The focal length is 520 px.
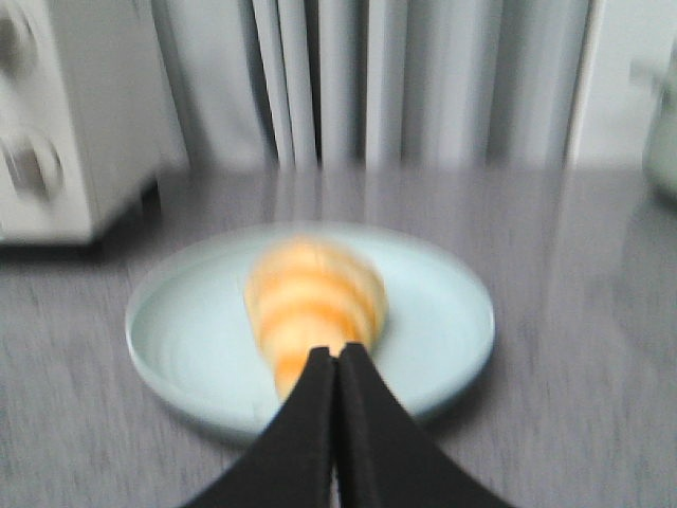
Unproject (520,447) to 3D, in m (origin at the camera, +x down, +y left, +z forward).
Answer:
(0.089, -0.078, 0.229)

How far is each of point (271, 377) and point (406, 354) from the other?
75mm

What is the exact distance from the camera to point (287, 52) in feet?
2.040

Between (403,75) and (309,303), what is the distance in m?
0.467

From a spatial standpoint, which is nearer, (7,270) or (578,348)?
(578,348)

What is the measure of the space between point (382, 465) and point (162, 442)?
0.191 m

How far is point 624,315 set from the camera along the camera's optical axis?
0.332 m

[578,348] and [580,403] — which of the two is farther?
[578,348]

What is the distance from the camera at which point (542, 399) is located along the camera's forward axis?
0.845 feet

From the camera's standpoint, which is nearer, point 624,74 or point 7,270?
point 7,270

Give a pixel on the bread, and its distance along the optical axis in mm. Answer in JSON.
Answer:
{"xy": [314, 302], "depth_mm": 263}

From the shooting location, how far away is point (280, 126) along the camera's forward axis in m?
0.656

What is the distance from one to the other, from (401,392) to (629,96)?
0.585 meters

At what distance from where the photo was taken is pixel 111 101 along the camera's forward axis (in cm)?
39.7

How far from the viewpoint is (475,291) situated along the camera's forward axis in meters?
0.305

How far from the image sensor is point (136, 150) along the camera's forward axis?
0.447m

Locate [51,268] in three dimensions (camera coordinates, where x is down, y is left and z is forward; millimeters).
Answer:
(19, 217, 389)

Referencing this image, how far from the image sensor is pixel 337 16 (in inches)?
23.78

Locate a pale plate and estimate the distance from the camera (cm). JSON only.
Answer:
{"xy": [444, 302], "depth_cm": 32.5}
